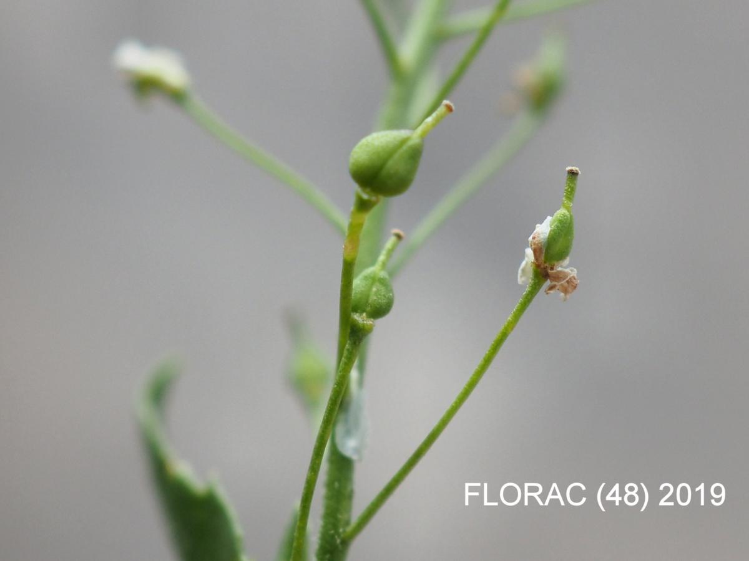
what is distance of the withered white flower located at (x=547, y=270) to the camera
Answer in cm. Digits only.
Answer:
4.1
depth from camera for the green plant stem located at (x=449, y=412)
Answer in cm. Digits only.
Answer:
4.0
From the camera, how far is the spot at (x=391, y=159), in cm? Digits only.
Answer:
3.7
How far is the spot at (x=337, y=475) from me, looking through this camera, in cm? Digits only.
Answer:
4.5
What's the distance from my viewpoint to the immature fruit capsule located at (x=392, y=156), in cm? Digits only.
Answer:
3.7
